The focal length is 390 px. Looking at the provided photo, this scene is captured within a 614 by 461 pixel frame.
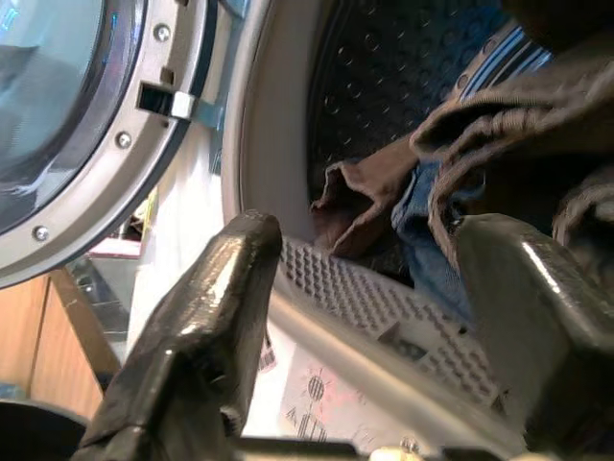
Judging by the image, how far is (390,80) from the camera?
49.6 centimetres

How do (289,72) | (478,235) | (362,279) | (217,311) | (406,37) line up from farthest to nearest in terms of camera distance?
(406,37) > (289,72) > (362,279) > (478,235) > (217,311)

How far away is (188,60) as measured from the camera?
0.894 feet

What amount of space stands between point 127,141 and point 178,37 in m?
0.079

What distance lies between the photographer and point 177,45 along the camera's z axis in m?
0.264

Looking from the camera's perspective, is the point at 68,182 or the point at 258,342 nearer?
the point at 258,342

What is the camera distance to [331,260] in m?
0.274

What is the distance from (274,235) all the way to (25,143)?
28.9 centimetres

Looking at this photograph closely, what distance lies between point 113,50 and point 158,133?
6.8 centimetres

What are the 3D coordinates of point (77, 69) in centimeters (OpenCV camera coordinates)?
(-16.4, -11.2, 27.4)

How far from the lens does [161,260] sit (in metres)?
0.313

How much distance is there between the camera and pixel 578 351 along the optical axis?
57 mm

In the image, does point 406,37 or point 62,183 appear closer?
point 62,183

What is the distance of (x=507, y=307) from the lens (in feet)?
0.249

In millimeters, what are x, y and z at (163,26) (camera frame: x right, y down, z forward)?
(-98, -136, 262)

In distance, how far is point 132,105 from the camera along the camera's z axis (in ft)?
0.847

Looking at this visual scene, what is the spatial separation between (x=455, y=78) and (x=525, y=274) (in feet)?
1.698
